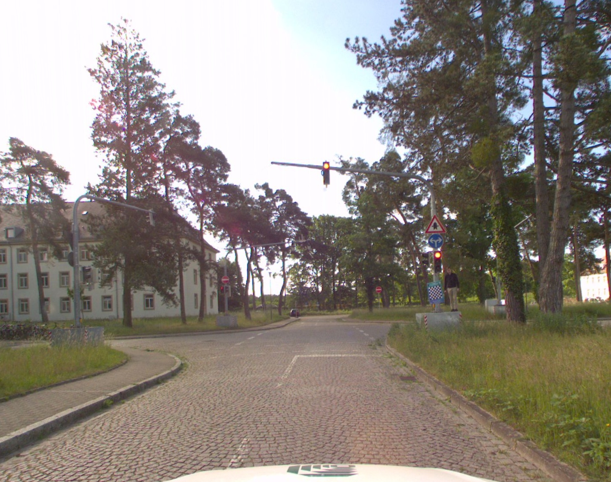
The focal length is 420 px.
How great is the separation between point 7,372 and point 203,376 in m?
4.07

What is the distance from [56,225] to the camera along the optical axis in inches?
1934

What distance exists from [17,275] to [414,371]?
6510cm

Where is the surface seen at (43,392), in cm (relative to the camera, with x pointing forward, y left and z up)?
(779, 501, -287)

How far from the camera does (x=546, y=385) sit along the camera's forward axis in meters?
5.00

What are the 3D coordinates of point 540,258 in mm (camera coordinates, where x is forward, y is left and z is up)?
(16143, -9167, -690)

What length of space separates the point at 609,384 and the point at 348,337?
598 inches

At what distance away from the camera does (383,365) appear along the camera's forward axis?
10514mm

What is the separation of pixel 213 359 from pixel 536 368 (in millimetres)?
10518

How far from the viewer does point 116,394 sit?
756cm

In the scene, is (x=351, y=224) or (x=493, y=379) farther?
(x=351, y=224)

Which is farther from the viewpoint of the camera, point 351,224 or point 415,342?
point 351,224

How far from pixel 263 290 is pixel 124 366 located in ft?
190

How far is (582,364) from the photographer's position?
496cm

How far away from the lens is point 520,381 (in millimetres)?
5451

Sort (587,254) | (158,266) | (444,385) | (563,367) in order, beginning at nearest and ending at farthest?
(563,367) < (444,385) < (158,266) < (587,254)

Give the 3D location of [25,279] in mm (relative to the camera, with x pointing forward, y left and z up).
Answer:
(58453, 38534, -5423)

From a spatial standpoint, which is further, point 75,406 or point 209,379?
point 209,379

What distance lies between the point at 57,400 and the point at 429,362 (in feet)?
24.8

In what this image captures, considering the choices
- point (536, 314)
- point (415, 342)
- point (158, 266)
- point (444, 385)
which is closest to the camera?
point (444, 385)

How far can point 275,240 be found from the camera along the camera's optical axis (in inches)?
1550

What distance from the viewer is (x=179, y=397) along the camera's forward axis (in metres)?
7.29

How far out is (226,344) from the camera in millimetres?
18819
